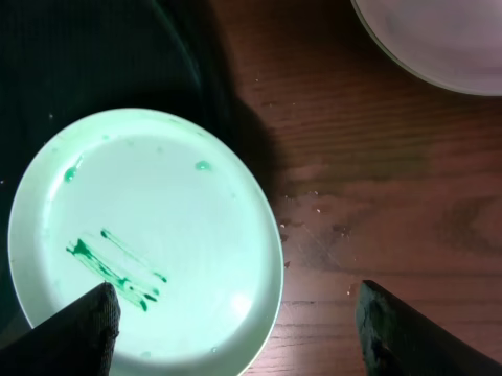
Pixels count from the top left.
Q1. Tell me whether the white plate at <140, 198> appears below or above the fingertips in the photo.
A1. Above.

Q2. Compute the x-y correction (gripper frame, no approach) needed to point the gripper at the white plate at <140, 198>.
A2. Left by 60 millimeters, then down by 28 millimeters.

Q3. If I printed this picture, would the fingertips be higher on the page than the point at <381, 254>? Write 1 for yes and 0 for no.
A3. 0.

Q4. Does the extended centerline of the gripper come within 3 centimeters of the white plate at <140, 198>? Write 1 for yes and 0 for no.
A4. 0

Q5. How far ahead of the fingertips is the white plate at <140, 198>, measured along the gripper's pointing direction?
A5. 125 millimeters.

